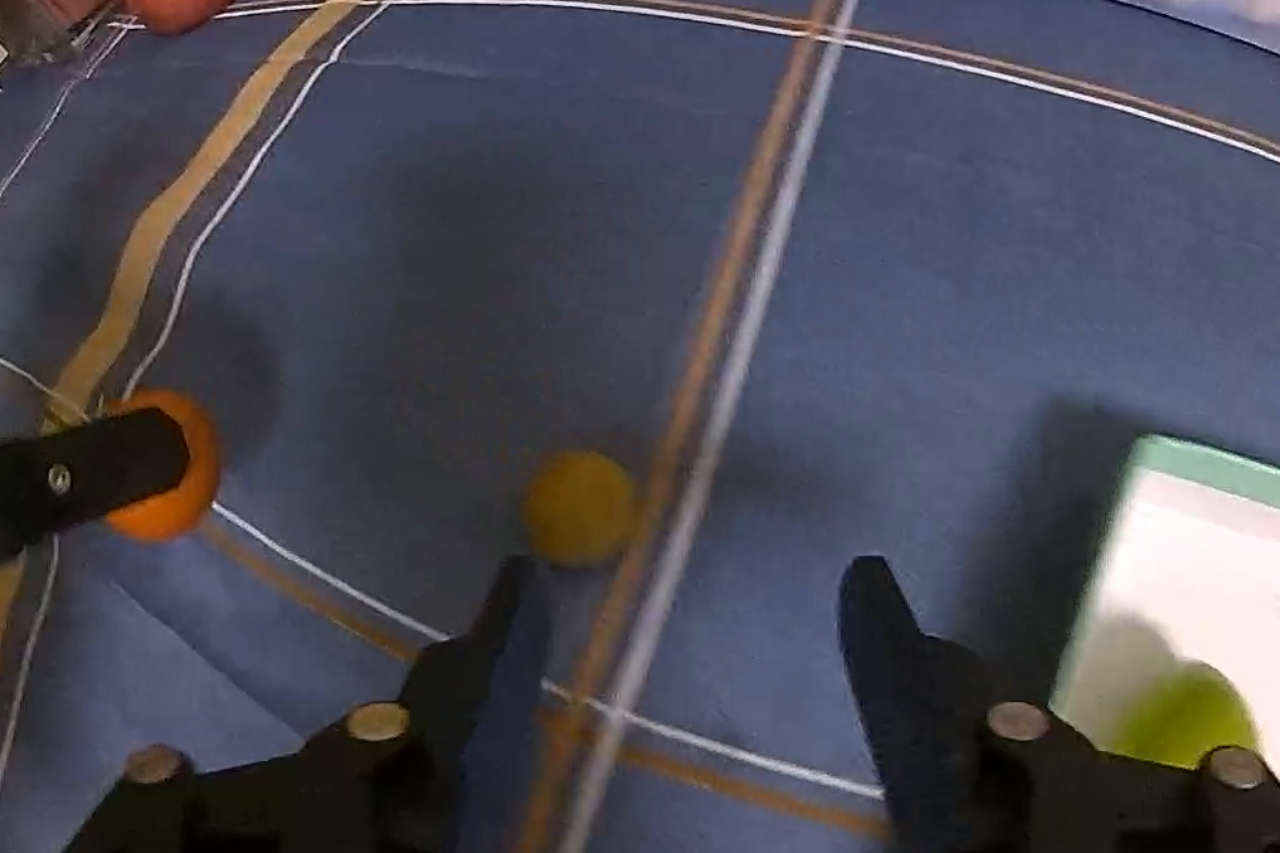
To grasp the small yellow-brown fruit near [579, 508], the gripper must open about 3 cm.
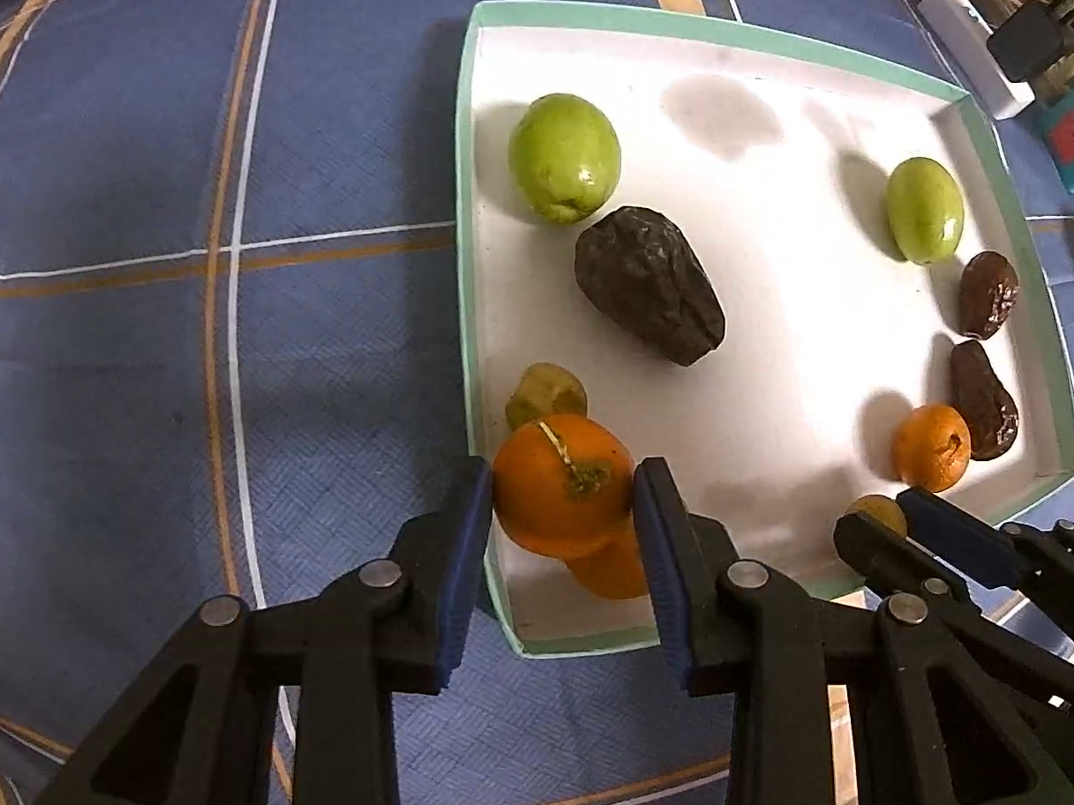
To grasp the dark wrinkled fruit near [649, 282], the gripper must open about 4 cm.
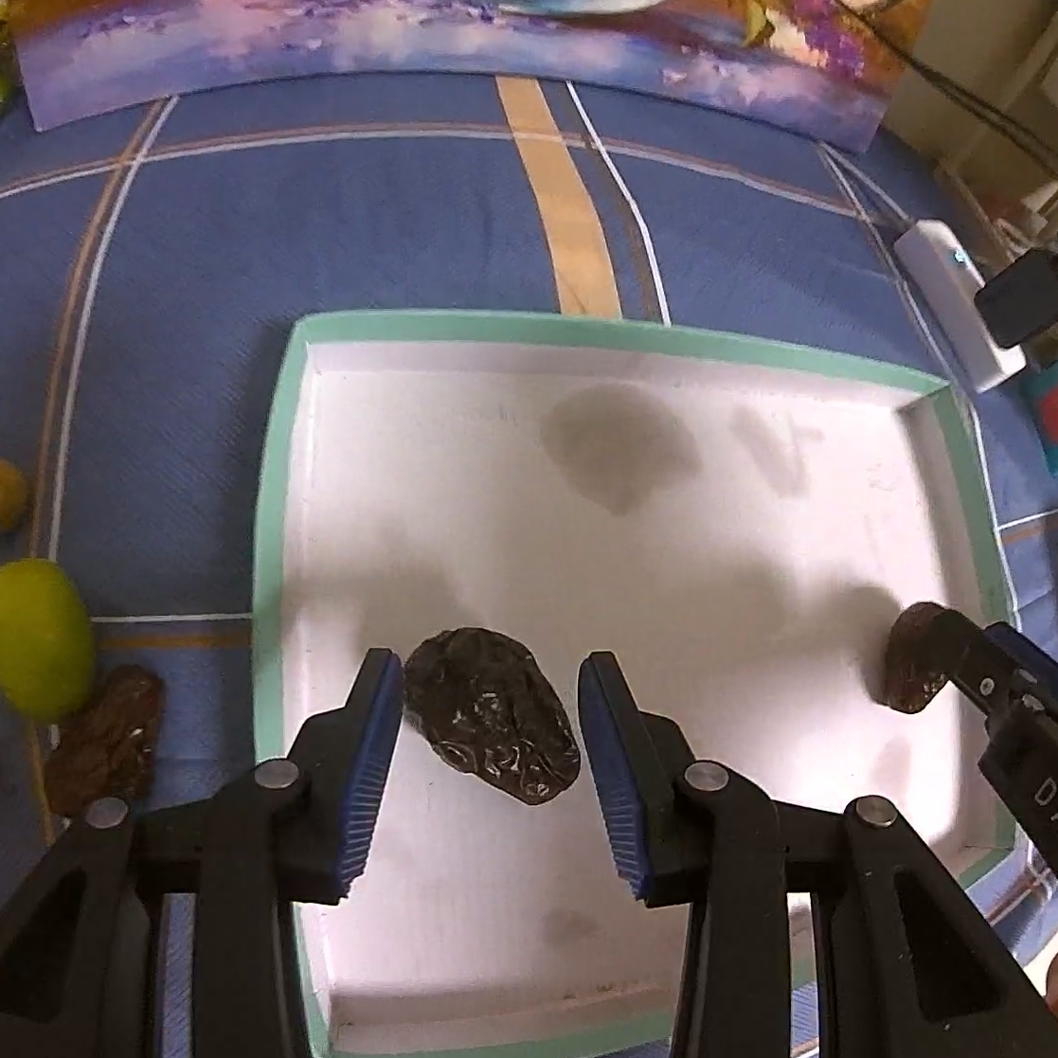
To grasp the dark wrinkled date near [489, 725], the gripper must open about 4 cm.
